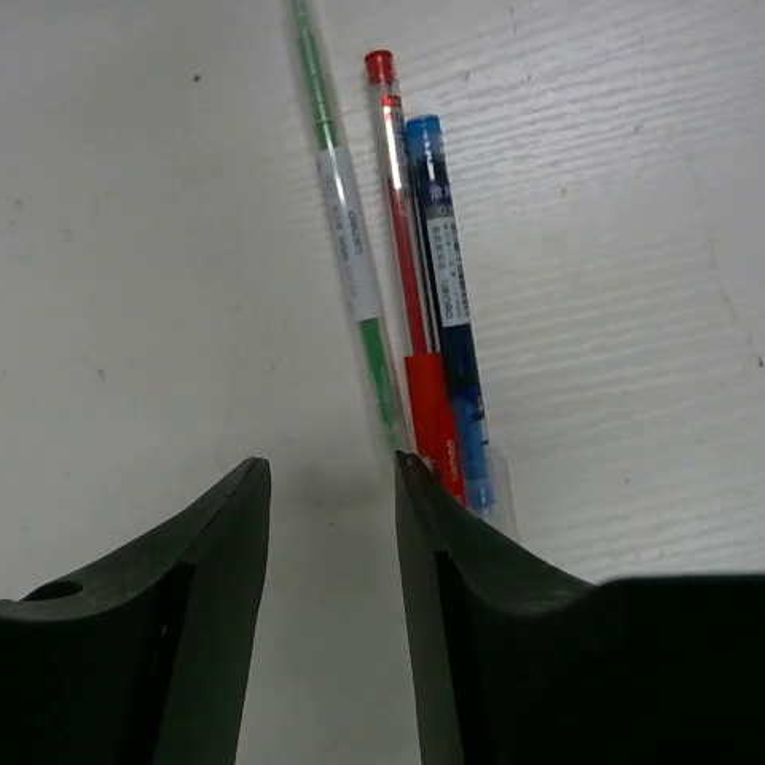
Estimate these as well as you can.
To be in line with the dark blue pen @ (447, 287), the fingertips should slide 1.2 inches right.
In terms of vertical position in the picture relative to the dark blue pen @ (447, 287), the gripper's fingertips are further down.
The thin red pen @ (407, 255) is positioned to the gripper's right.
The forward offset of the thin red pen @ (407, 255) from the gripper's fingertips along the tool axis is 2.4 inches.
